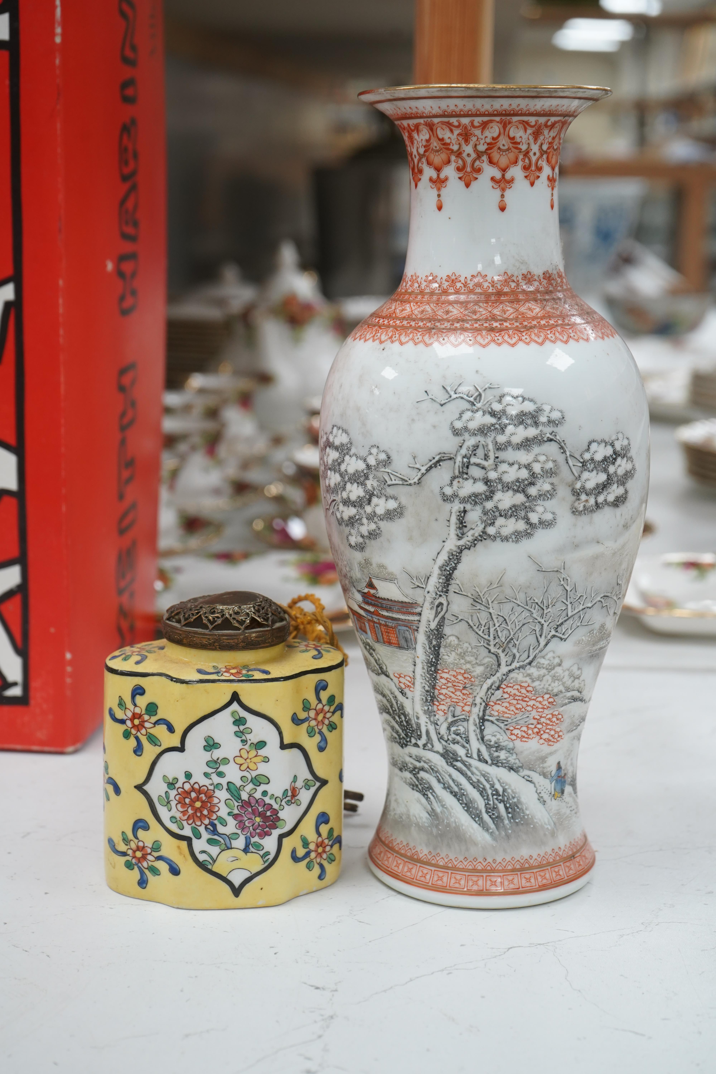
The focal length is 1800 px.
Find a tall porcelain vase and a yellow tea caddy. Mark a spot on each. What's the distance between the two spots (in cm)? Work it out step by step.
Tall porcelain vase: pixel (482, 505), depth ≈ 75.2 cm
Yellow tea caddy: pixel (222, 758), depth ≈ 78.6 cm
Difference in the image plane ≈ 15.7 cm
Depth difference = 78.6 − 75.2 = 3.4 cm
Straight-line distance = √(difference in the image plane² + depth difference²) = √(15.7² + 3.4²) = 16.1 cm
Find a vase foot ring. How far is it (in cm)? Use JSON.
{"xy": [482, 899], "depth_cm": 80.9}
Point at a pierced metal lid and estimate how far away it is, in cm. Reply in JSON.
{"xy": [227, 622], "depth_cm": 79.0}
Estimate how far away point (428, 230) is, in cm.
78.4
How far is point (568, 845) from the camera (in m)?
0.83
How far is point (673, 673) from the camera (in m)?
1.10
